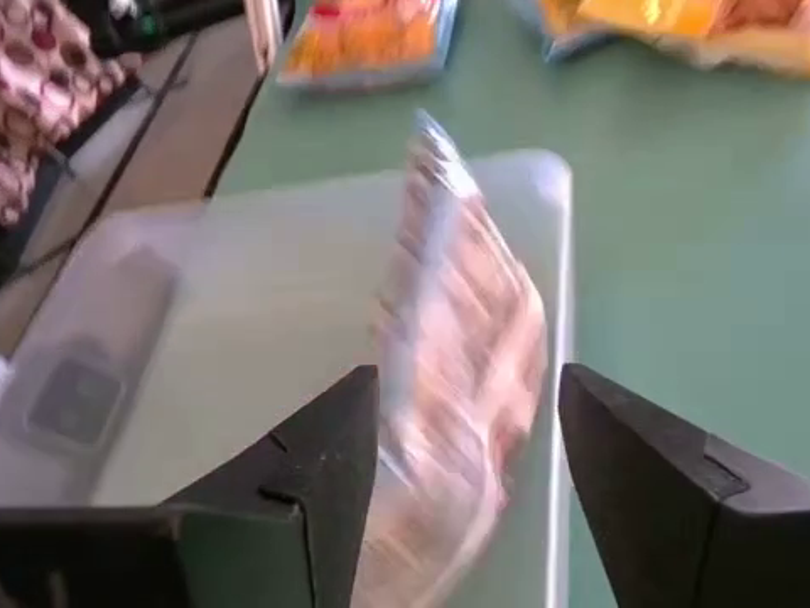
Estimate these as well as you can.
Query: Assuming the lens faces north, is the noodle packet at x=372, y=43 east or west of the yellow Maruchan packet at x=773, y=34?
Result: West.
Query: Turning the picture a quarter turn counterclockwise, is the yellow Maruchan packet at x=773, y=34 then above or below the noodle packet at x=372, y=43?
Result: Above.
